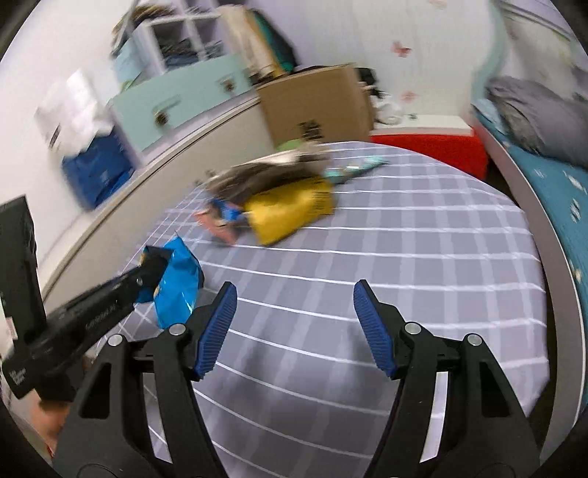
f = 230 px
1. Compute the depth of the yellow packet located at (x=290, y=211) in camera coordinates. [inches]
9.1
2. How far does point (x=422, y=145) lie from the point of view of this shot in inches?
45.3
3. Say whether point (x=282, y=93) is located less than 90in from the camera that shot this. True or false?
true
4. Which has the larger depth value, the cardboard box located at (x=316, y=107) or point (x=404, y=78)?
point (x=404, y=78)
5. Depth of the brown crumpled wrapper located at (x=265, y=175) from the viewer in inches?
9.3
